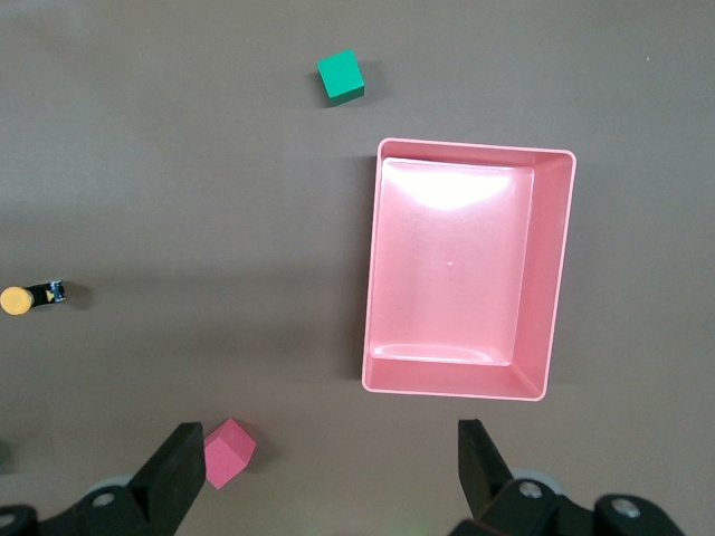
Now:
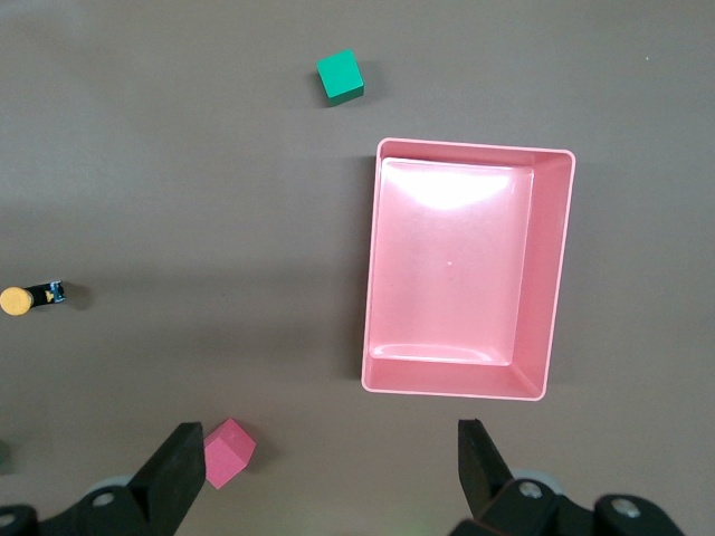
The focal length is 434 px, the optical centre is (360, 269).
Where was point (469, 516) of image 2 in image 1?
on the gripper
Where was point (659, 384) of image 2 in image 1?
[659, 385]
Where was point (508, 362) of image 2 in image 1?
[509, 362]
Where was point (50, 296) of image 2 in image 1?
[51, 296]
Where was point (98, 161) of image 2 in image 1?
[99, 161]
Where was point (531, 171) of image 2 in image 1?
[531, 171]
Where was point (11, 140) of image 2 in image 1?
[12, 139]
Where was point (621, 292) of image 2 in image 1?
[621, 292]
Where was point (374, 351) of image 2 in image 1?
[375, 351]
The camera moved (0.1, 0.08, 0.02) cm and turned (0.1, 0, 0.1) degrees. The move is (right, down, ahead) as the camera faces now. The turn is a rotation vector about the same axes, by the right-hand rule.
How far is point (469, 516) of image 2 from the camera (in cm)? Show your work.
Match in image 1: it moves with the camera, so can't triangulate
Depth by eye ≈ 70.3 cm
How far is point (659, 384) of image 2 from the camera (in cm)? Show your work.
Match in image 1: (659, 385)
Lens distortion: small
With the camera's turn undone = (659, 385) rotated by (-0.1, 0, -0.1) degrees = (659, 385)
Shift in y = 385 − 384 = 1 px, too small to triangulate
Depth by eye ≈ 66.7 cm
